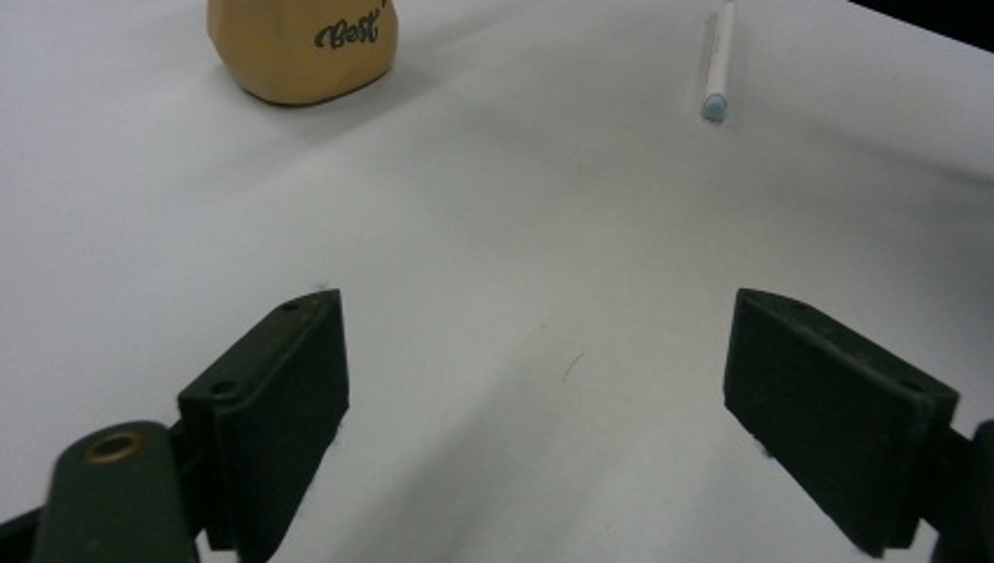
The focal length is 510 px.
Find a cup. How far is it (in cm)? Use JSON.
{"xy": [303, 45], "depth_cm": 21.0}
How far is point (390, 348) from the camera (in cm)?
16.4
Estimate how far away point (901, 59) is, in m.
0.368
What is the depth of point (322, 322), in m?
0.086
